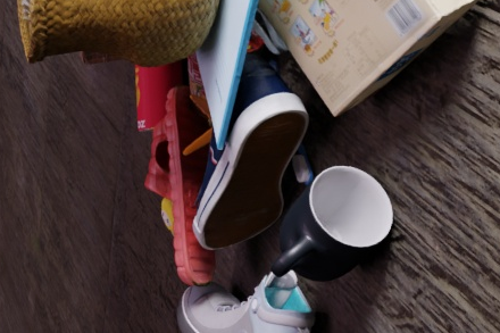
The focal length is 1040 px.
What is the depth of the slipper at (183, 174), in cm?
125.9
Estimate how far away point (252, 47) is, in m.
1.188
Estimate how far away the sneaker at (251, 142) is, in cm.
115.5
